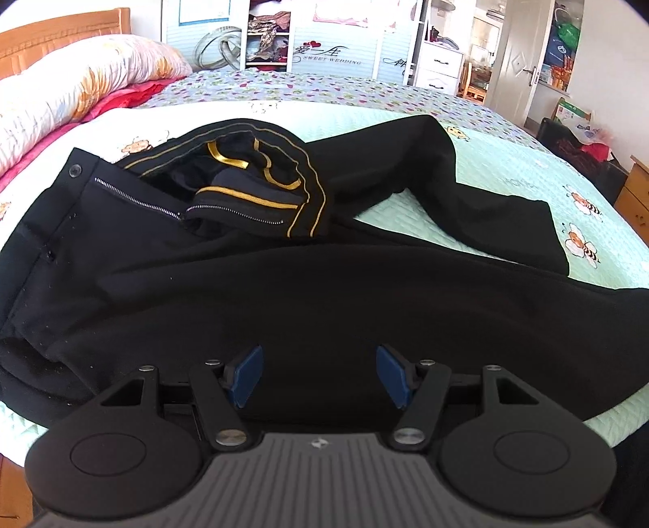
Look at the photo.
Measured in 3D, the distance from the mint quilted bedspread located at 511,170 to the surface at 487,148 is 14.6 cm.
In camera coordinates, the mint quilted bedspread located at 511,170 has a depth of 62.0 cm.
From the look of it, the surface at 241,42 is 173.4 cm from the camera.
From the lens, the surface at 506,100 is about 218.7 cm away.
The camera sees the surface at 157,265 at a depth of 26.7 cm.
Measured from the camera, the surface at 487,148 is 72.1 cm away.
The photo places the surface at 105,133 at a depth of 55.0 cm.
